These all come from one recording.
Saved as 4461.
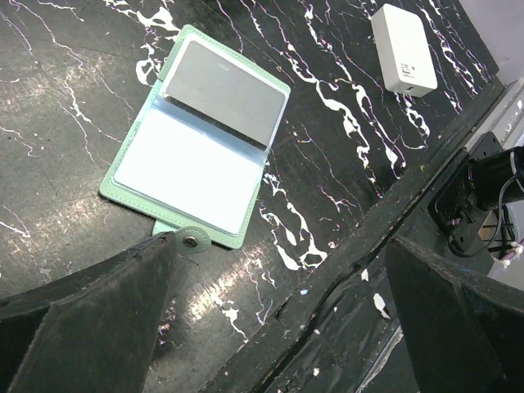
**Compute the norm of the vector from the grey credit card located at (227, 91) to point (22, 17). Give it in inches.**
approx 5.6 inches

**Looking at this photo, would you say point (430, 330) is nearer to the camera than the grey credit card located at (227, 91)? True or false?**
true

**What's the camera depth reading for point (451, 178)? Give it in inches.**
Roughly 16.4 inches from the viewpoint.

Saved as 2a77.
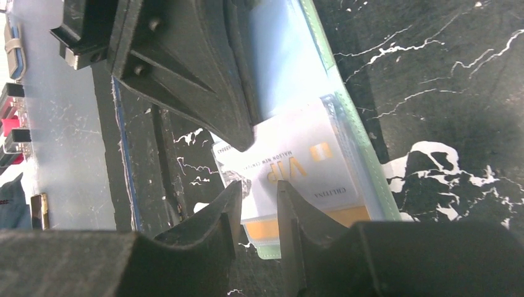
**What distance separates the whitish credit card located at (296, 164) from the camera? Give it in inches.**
Estimated at 5.7 inches.

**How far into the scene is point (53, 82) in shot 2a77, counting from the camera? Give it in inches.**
The depth is 19.0 inches.

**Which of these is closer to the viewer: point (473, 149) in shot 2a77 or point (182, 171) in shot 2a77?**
Point (473, 149) in shot 2a77 is closer to the camera.

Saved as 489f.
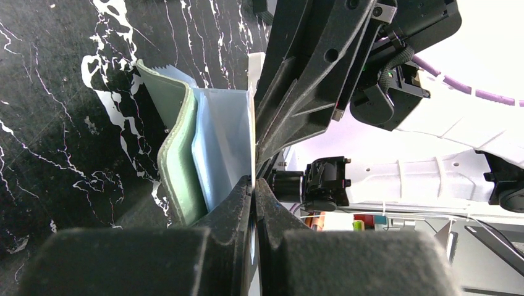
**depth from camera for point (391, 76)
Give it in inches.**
10.6 inches from the camera.

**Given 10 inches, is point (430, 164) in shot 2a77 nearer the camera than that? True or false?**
true

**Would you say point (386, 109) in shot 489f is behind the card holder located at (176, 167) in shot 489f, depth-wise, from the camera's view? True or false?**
true

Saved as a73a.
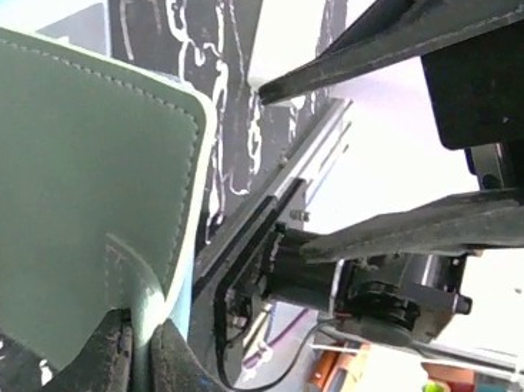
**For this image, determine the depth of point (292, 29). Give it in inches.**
Maybe 16.5 inches.

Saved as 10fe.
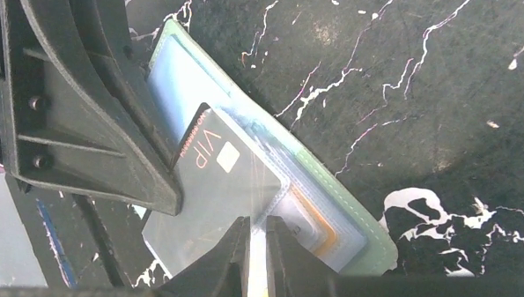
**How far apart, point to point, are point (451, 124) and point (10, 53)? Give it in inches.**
The distance is about 6.7 inches.

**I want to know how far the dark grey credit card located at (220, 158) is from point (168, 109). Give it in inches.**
I get 2.1 inches.

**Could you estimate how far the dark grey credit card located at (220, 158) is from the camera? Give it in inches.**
6.5 inches.

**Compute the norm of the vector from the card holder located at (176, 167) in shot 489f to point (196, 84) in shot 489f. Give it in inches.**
Just about 7.2 inches.

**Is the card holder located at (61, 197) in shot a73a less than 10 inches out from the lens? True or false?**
true

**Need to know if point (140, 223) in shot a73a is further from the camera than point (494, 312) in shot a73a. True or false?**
false

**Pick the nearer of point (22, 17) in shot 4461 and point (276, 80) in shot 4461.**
Point (22, 17) in shot 4461, I think.

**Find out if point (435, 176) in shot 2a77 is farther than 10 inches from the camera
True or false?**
false

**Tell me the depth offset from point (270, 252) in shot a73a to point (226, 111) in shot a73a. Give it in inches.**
Approximately -4.5 inches.

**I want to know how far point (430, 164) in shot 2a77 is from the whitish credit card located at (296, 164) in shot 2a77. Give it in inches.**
I'd say 2.6 inches.

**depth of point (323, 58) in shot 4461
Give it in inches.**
Depth: 14.5 inches.

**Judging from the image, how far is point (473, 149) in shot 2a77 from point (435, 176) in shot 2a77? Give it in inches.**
About 0.8 inches.

